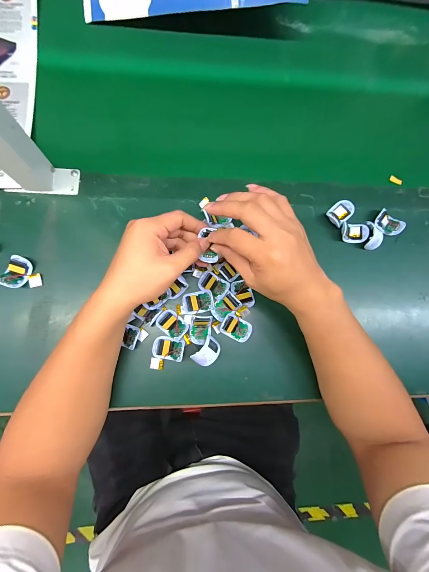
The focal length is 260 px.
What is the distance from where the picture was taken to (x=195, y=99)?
656 millimetres

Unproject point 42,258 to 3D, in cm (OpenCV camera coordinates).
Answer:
(-23.8, -3.7, 36.6)

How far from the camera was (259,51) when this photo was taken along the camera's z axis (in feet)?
2.040

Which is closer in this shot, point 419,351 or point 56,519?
point 56,519

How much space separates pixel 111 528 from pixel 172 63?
87.9cm

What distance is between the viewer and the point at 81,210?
15.04 inches

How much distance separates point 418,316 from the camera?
1.373ft

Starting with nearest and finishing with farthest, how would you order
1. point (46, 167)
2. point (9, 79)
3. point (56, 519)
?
point (56, 519)
point (46, 167)
point (9, 79)

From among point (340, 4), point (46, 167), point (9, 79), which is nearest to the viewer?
point (46, 167)

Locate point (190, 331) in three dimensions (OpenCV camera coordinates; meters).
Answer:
(-0.033, 0.064, 0.369)

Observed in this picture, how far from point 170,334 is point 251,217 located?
195 mm

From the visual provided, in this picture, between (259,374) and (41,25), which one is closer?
(259,374)

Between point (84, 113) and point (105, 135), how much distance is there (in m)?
0.059

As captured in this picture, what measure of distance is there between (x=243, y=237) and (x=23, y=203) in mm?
321

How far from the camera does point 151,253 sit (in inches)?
10.90

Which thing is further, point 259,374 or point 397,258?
point 397,258

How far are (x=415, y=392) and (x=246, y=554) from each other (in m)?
0.325

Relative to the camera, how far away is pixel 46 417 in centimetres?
27.4

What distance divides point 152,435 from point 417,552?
1.313ft

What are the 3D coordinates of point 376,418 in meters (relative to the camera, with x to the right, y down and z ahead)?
(0.187, 0.153, 0.306)

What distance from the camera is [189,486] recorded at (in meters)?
0.385

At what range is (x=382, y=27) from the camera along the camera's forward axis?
1.835 ft

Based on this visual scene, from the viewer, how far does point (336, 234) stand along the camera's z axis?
1.361 feet
